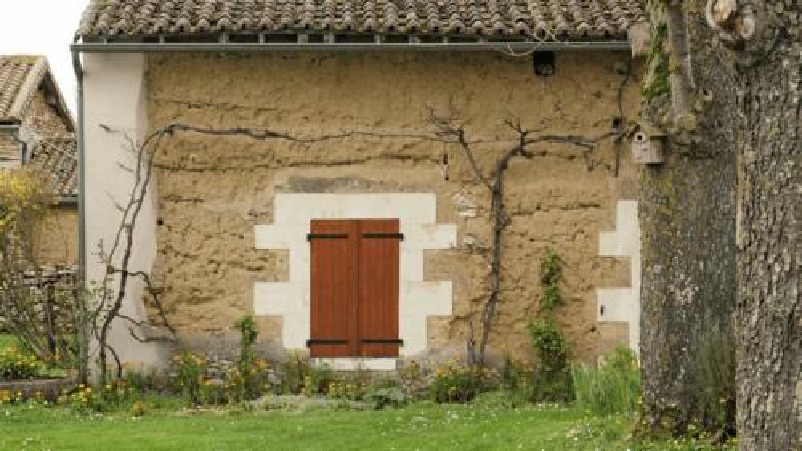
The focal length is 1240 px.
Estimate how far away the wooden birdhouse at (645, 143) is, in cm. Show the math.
Opposite edges: (645, 123), (645, 164)
Actual size ≈ 25.7 cm
Apparent size = 164 − 123 = 41 px
Distance = focal length × actual size / apparent size = 1240 × 25.7 / 41 = 777.3 cm
